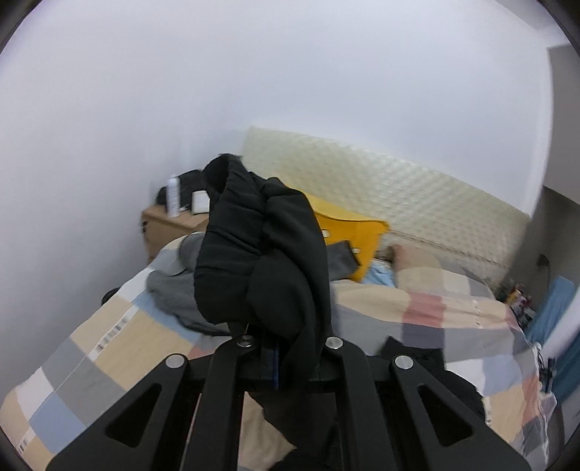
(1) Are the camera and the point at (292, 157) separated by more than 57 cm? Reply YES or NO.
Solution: YES
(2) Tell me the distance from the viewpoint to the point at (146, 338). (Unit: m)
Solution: 0.479
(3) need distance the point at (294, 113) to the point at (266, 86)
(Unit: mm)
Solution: 228
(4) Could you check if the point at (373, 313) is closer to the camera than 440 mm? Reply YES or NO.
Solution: NO
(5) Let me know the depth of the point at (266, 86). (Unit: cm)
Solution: 104.8
